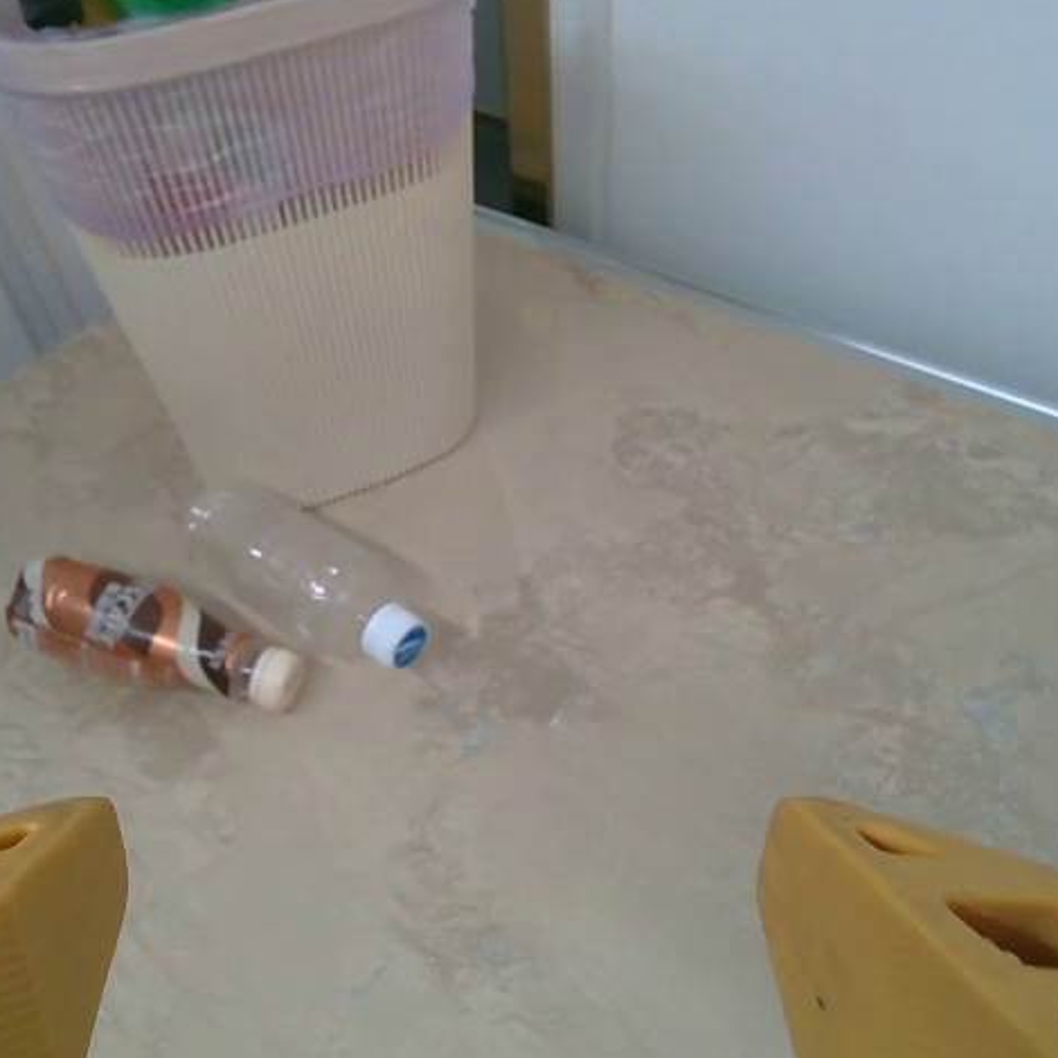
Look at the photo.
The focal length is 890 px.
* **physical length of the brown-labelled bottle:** 16.7 centimeters
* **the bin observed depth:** 43.5 centimeters
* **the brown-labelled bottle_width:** 5.2 centimeters
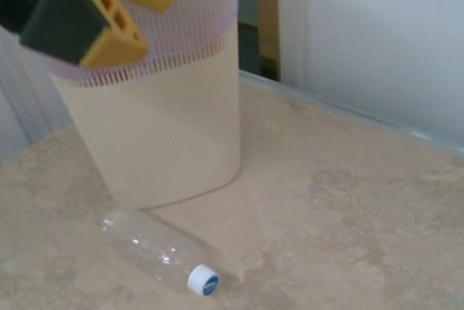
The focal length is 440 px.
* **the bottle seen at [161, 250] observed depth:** 50.2 centimeters
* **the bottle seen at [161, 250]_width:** 6.0 centimeters
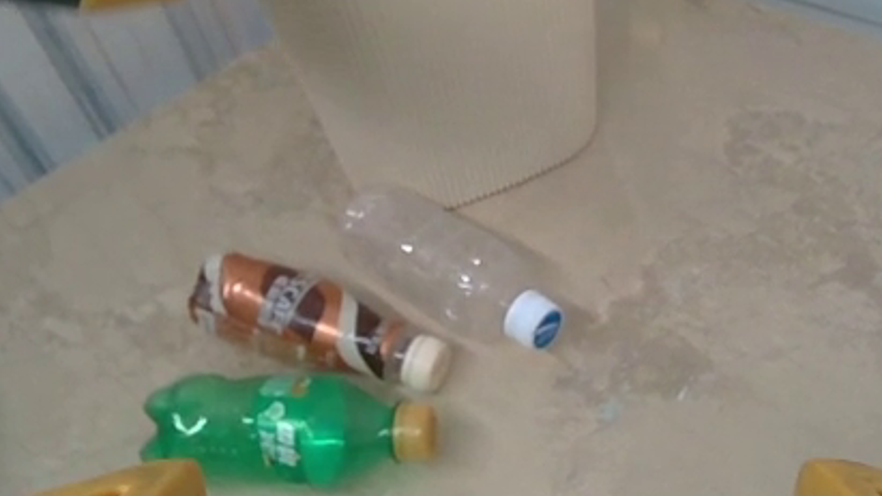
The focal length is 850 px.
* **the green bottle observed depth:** 43.8 centimeters
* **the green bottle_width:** 5.4 centimeters
